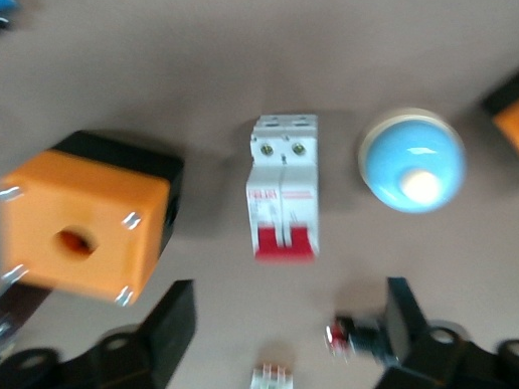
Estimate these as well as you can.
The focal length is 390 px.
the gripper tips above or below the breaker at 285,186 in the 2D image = below
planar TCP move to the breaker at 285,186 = left 0.5 cm, up 3.6 cm
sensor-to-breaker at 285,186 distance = 20.1 cm
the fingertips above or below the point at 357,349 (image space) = above
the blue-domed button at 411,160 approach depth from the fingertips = 6.2 cm
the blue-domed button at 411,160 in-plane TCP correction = right 6.5 cm, up 4.7 cm
